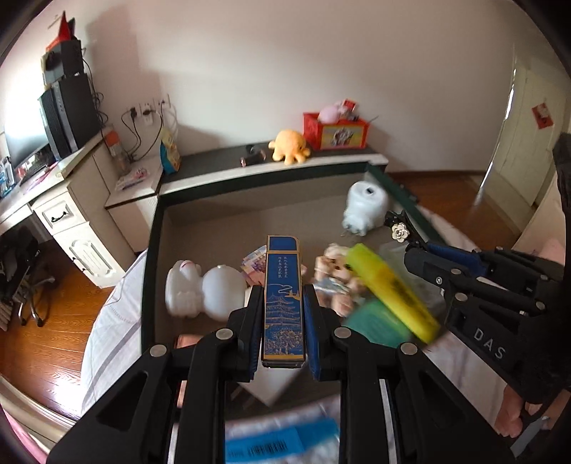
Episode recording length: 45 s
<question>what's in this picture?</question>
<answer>A black gripper holds a narrow blue-fronted item over an open box of soft toys and other objects on a bed, with a desk and more toys in the background.</answer>
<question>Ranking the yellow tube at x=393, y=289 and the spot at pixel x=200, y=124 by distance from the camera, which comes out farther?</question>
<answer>spot at pixel x=200, y=124</answer>
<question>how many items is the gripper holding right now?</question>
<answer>Just one</answer>
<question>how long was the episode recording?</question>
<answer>The episode recording was 45 s long.</answer>
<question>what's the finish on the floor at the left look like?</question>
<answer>Brown wood grain planks</answer>
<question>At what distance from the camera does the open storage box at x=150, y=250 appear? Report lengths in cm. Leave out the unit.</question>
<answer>18</answer>
